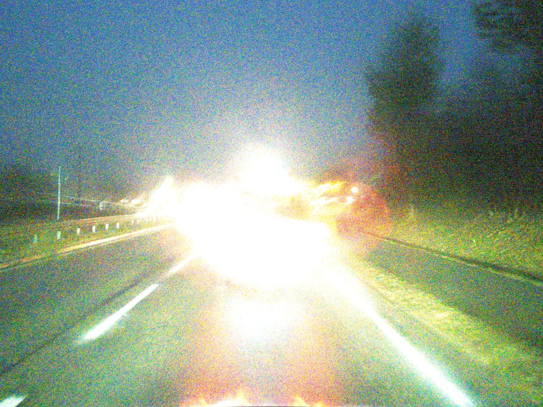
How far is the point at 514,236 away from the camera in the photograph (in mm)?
16539

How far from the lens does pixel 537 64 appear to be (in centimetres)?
1578

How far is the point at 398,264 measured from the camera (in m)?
13.3

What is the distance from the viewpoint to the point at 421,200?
29.4m

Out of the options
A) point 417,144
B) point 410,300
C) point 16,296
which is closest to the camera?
point 410,300

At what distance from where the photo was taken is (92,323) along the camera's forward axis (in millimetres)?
7081

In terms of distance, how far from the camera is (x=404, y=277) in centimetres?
1024

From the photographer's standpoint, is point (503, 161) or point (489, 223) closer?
point (489, 223)

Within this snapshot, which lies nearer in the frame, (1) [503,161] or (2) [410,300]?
(2) [410,300]

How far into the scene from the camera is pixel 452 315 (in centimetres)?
708

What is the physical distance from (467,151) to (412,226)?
14.1ft

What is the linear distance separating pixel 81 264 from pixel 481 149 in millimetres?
16073

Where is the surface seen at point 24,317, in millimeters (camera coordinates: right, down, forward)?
(-3229, 1421, 7153)

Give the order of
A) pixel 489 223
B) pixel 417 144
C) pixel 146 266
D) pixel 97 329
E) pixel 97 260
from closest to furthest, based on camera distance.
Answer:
pixel 97 329 < pixel 146 266 < pixel 97 260 < pixel 489 223 < pixel 417 144

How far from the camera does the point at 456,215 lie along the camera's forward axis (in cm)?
2281

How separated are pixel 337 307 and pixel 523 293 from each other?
11.0 feet

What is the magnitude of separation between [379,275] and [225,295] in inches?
139

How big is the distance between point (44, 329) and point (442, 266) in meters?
8.99

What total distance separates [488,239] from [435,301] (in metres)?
10.5

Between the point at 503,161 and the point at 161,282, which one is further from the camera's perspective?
the point at 503,161

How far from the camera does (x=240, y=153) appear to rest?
7.60 meters

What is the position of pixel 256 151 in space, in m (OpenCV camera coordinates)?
(-0.24, -0.79, 8.72)

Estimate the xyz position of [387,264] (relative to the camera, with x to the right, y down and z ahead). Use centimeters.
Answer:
(284, 143, 1350)
